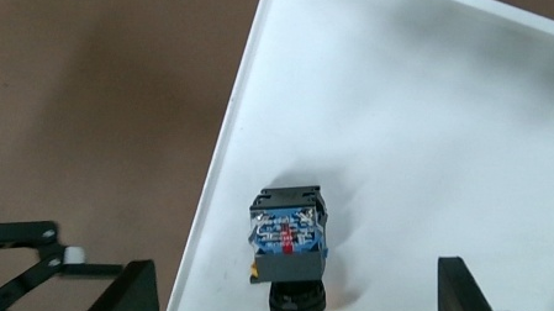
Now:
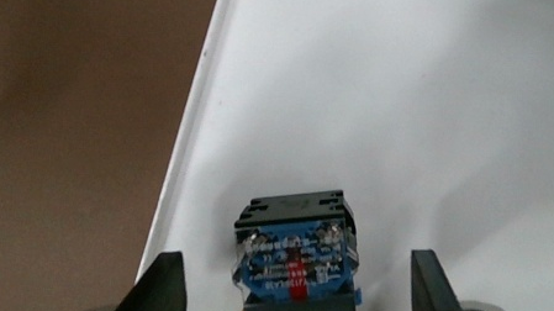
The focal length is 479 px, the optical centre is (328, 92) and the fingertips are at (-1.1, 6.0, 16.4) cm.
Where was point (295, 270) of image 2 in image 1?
[285, 236]
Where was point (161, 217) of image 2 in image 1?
[204, 198]
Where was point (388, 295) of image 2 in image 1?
[347, 253]
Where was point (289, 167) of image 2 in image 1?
[287, 168]
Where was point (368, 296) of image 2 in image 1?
[335, 253]
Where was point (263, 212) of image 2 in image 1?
[267, 200]
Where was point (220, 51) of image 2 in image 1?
[242, 96]
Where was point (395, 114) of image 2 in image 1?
[356, 138]
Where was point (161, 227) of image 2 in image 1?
[204, 204]
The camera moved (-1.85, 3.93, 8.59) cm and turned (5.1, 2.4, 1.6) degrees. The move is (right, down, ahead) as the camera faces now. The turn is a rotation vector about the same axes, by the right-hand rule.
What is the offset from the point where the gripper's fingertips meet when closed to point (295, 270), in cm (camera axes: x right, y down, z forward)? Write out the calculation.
In image 1: (285, 236)
Lens distortion: small
With the camera's turn undone = (285, 236) rotated by (-5.1, -2.4, -1.6) degrees = (268, 286)
Parallax in x = 268 − 295 = -27 px
Pixels from centre = 268 − 328 = -60 px
Depth = (focal length × move right − pixels from centre × move ahead) / parallax = (479 × (-1.85) − (-60) × 8.59) / (-27) = (-886.15 − (-515.4)) / (-27) = -370.75 / (-27) = 13.7 cm
Right of the camera = (x − centre x) × depth / focal length = (295 − 328) × 13.7 / 479 = -0.9 cm
Down from the camera = (y − centre y) × depth / focal length = (270 − 92) × 13.7 / 479 = 5.1 cm
Offset = (right, down, depth) − fingertips = (-0.9, 5.1, 13.7) − (-1.1, 6.0, 16.4) = (0.2, -0.9, -2.7) cm
Between the fingers? maybe
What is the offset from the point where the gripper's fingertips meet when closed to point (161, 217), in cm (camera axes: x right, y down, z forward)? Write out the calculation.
In image 1: (204, 198)
Lens distortion: small
With the camera's turn undone = (204, 198) rotated by (-5.1, -2.4, -1.6) degrees = (183, 249)
Parallax in y = 249 − 217 = 32 px
Pixels from centre = 249 − 92 = 157 px
Depth = (focal length × move down − pixels from centre × move ahead) / parallax = (479 × 3.93 − 157 × 8.59) / 32 = (1882.47 − 1348.63) / 32 = 533.84 / 32 = 16.7 cm
Right of the camera = (x − centre x) × depth / focal length = (161 − 328) × 16.7 / 479 = -5.8 cm
Down from the camera = (y − centre y) × depth / focal length = (217 − 92) × 16.7 / 479 = 4.4 cm
Offset = (right, down, depth) − fingertips = (-5.8, 4.4, 16.7) − (-1.1, 6.0, 16.4) = (-4.7, -1.6, 0.3) cm
Between the fingers? maybe
